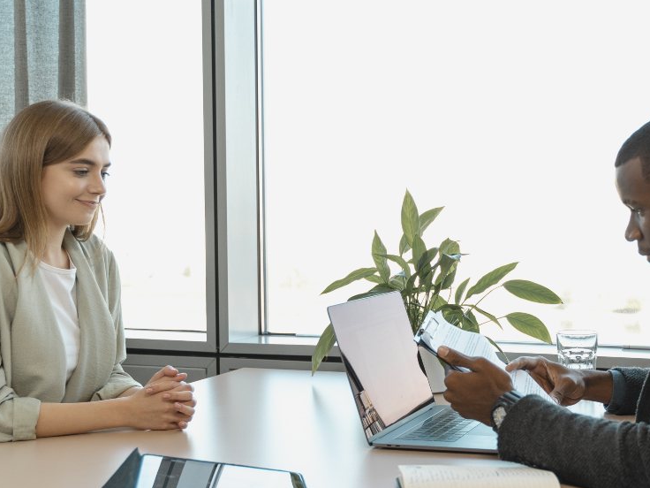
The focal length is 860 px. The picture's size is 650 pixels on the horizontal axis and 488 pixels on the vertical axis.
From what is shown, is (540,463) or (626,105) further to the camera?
(626,105)

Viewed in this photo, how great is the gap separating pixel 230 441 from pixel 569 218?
4.46ft

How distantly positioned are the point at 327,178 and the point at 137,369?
88cm

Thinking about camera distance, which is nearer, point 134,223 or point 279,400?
point 279,400

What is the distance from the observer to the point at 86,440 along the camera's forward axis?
153 cm

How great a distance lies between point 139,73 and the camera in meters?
3.03

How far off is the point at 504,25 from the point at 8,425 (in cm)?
177

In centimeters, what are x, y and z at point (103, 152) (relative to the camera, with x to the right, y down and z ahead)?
(-46, -19, 187)

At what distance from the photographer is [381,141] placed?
271 cm

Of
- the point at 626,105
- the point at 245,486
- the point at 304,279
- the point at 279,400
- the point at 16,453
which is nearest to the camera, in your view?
the point at 245,486

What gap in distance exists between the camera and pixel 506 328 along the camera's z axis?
2.60m

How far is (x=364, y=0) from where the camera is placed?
9.05ft

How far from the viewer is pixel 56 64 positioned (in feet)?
9.40

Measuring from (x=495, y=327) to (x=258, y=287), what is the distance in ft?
2.70

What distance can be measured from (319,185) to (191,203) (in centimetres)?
45

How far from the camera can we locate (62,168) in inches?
70.8

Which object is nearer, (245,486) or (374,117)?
(245,486)

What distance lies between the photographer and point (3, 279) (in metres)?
1.67

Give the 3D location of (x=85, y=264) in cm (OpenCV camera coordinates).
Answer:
(-52, 5, 192)

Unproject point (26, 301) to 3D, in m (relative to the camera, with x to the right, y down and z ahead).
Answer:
(-0.56, 0.11, 1.68)

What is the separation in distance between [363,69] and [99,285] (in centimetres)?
119

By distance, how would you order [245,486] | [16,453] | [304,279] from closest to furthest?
[245,486] < [16,453] < [304,279]

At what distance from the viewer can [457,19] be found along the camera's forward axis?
261cm
